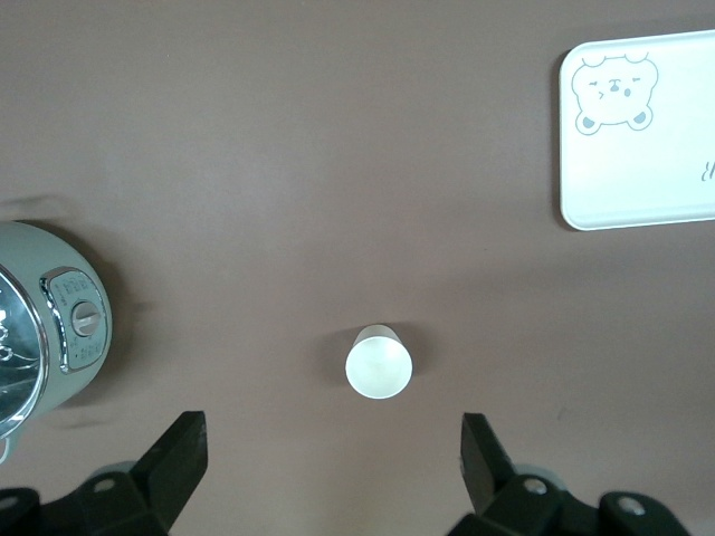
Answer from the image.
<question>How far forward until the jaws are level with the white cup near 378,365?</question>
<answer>13.0 inches</answer>
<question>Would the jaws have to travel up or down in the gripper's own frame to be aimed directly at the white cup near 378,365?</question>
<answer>down</answer>
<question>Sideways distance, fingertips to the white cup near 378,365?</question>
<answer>1.2 inches to the right</answer>
